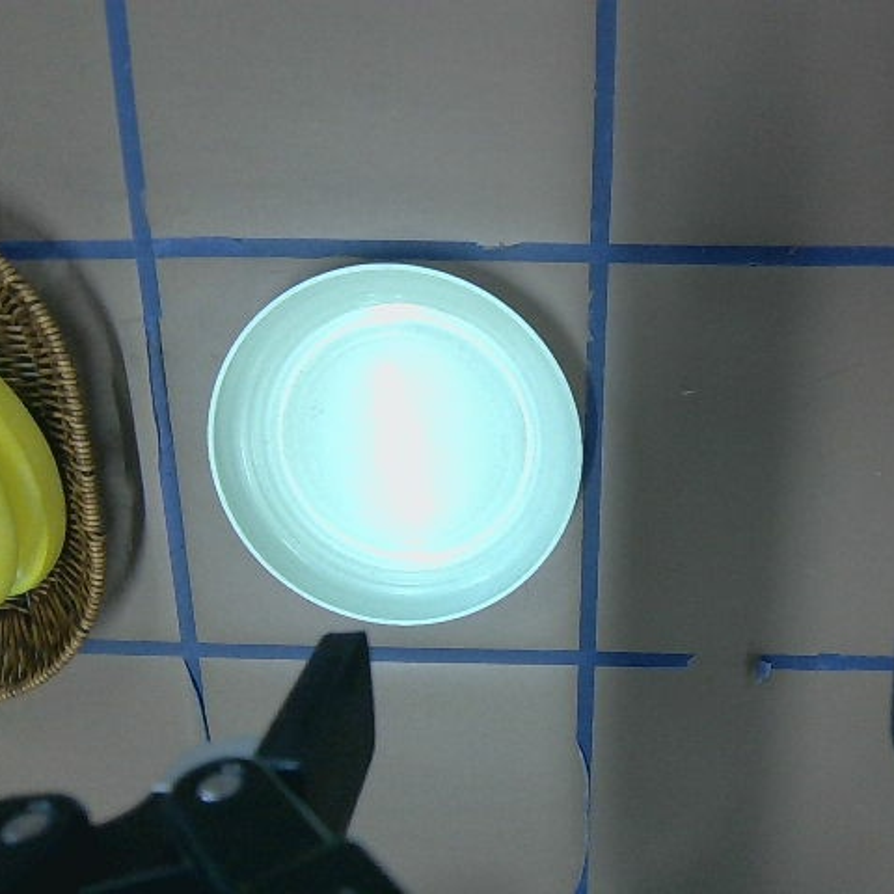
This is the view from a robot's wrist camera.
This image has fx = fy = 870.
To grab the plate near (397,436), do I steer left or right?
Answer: Left.
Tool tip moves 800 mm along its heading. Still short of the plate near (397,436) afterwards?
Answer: No.
